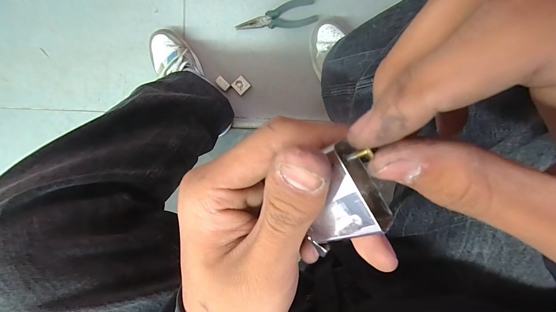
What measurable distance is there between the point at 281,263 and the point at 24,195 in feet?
0.684

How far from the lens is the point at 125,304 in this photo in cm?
18.5

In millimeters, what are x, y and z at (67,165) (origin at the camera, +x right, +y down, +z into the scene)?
(-192, 9, 228)

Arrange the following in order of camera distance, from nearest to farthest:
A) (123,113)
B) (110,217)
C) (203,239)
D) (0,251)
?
1. (203,239)
2. (0,251)
3. (110,217)
4. (123,113)

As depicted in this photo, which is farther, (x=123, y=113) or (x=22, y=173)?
(x=123, y=113)

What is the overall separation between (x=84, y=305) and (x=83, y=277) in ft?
0.061

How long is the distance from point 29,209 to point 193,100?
28.0 centimetres

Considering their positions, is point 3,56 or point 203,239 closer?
point 203,239

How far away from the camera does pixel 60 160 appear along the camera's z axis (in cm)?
24.6

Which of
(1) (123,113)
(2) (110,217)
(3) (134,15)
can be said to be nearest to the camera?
(2) (110,217)

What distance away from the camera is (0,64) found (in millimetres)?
724

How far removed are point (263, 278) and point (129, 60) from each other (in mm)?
758

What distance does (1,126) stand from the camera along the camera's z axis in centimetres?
72.2

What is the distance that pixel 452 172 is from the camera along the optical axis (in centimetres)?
7.1

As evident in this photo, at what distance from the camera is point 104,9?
2.186 feet

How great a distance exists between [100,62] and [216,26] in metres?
0.332

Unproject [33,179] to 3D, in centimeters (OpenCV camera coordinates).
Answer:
(-20.2, 2.0, 20.7)

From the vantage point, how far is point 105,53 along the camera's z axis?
0.669 m

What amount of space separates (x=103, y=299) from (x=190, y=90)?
1.208ft

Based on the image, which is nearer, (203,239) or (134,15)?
(203,239)

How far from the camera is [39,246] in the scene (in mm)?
171

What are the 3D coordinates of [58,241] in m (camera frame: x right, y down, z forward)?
(-0.157, 0.061, 0.179)

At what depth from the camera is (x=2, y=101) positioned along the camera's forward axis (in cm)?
72.8
